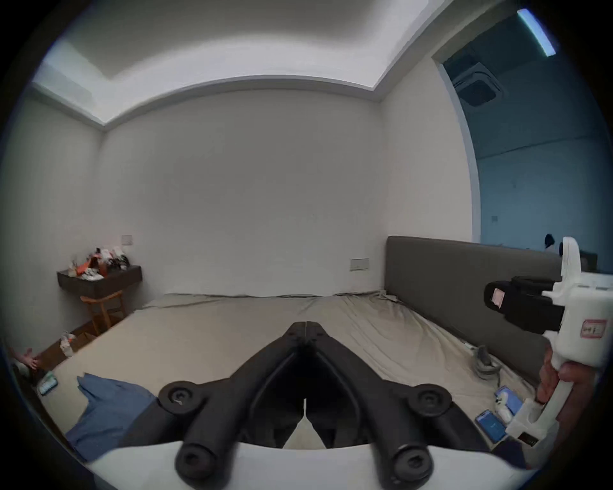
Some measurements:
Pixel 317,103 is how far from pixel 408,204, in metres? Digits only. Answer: 1.19
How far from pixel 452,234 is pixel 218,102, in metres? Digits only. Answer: 2.09
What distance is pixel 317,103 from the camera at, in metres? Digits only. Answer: 1.32
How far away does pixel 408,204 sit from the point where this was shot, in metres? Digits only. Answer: 1.26
